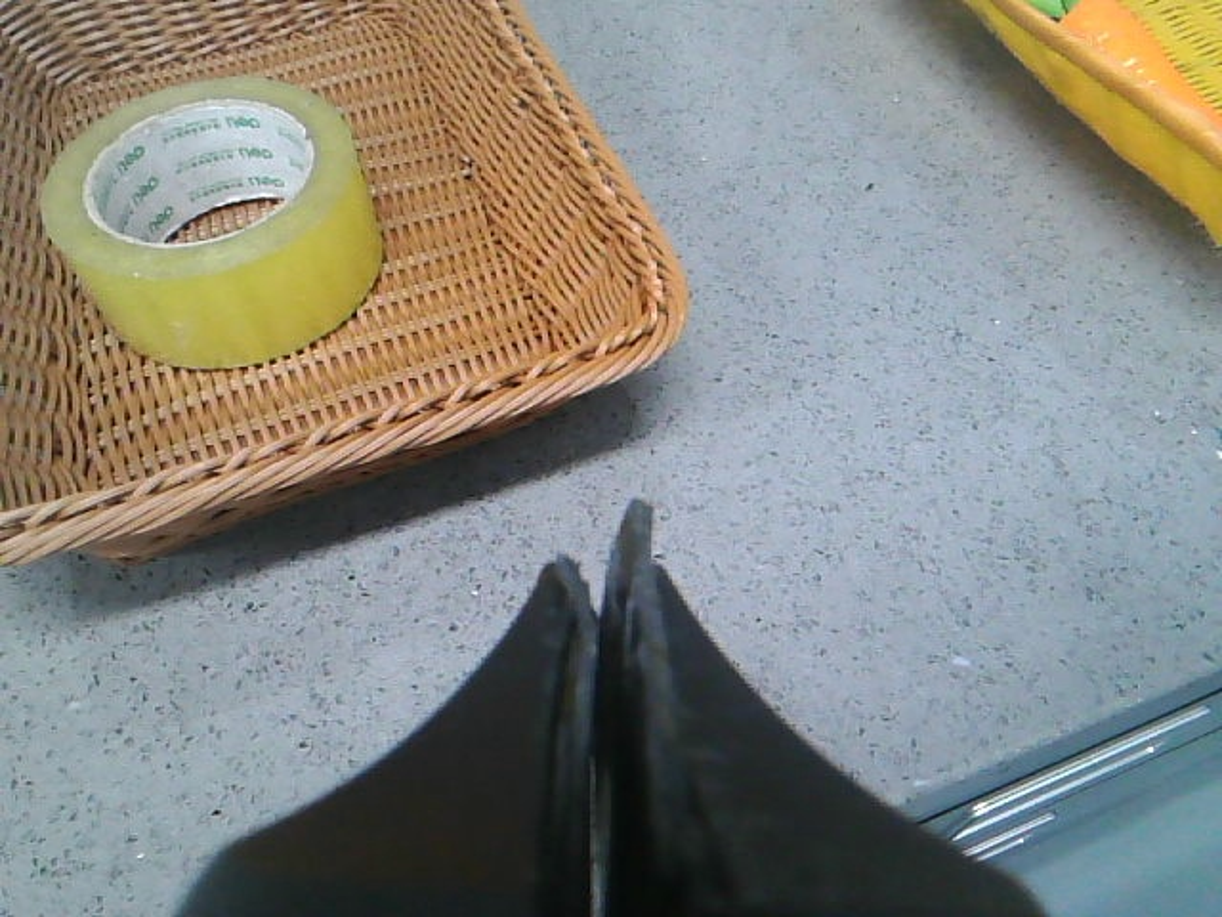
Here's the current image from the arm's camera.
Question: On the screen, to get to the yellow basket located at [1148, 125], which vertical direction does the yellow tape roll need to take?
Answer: Up

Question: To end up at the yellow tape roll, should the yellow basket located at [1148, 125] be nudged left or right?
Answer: Left

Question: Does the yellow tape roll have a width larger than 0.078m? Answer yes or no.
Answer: Yes

